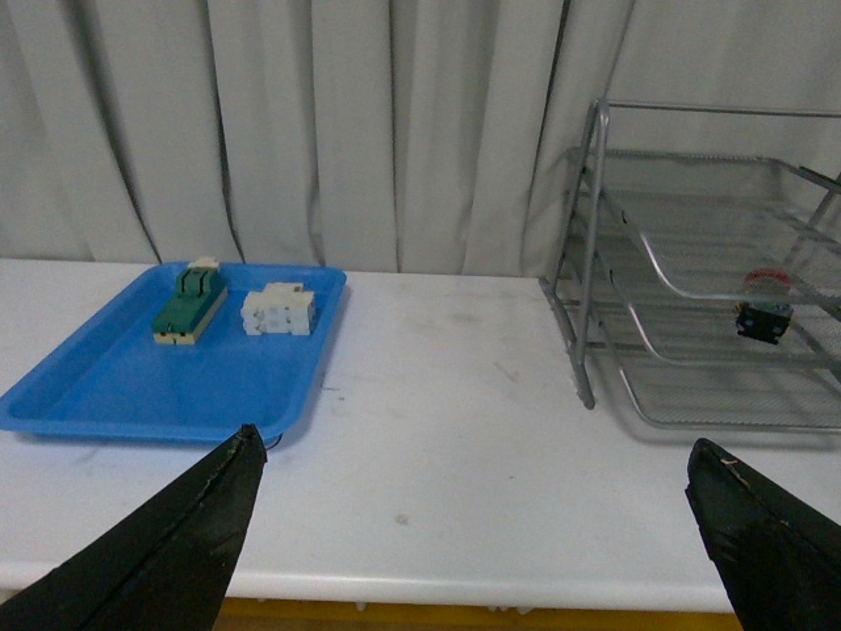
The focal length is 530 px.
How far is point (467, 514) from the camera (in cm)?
40.2
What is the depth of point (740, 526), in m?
0.084
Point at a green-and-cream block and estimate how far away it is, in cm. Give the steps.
Pixel: (188, 299)
Opposite edges: (172, 294), (213, 317)
Apparent span = √((213 - 172)² + (317 - 294)²) = 47 px
True span ≈ 5.4 cm
Distance = focal length × true span / apparent span = 530 × 5.4 / 47 = 60.9 cm
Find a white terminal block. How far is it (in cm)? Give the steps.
Pixel: (279, 309)
Opposite edges: (242, 309), (314, 309)
Apparent span = 314 - 242 = 72 px
True span ≈ 8.1 cm
Distance = focal length × true span / apparent span = 530 × 8.1 / 72 = 59.6 cm
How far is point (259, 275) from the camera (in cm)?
69.5
